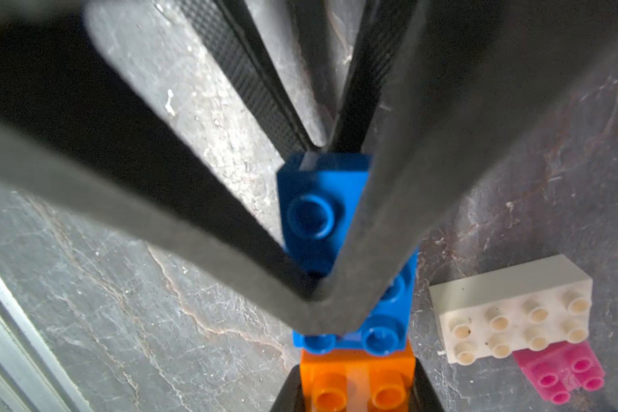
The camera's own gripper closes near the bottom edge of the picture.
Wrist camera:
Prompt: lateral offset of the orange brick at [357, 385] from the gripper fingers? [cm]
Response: Approximately 0.2 cm to the right.

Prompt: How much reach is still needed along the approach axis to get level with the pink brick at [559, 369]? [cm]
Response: Around 2.8 cm forward.

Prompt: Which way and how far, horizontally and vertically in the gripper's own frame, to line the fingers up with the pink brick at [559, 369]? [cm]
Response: To center the pink brick at [559, 369] on the tool axis, the gripper moves 10.3 cm to the right and 2.7 cm down.

